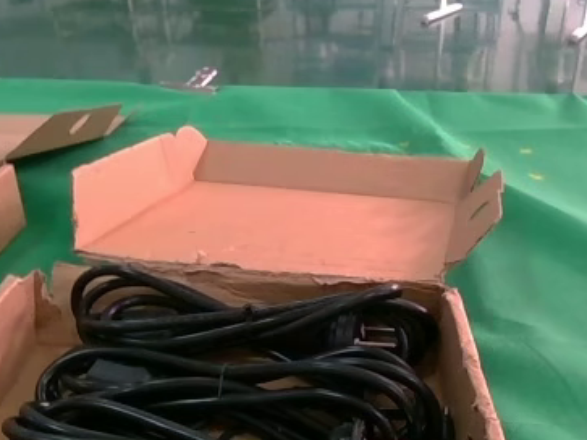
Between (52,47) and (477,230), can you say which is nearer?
(477,230)

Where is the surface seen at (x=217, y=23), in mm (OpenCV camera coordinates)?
(-437, -1144, 3790)

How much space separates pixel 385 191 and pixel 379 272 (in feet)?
0.435

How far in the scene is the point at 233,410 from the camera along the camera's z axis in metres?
0.302

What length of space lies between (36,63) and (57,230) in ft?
10.306

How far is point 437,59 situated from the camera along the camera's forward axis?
3.111 meters

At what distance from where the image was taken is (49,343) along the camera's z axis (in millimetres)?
376

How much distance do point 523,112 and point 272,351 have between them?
44.8cm

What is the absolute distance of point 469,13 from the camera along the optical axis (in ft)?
12.233

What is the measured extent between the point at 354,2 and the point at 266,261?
3.892m

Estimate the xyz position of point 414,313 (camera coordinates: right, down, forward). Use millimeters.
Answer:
(62, 48, 320)

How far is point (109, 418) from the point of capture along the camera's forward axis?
28.5 cm

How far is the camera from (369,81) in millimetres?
2901

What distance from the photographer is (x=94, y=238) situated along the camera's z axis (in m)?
0.423

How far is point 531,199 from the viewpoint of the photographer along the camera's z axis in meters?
0.494

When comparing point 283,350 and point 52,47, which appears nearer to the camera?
point 283,350

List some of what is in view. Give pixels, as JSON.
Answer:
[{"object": "cords", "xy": [243, 408]}]

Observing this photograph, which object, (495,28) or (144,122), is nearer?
(144,122)
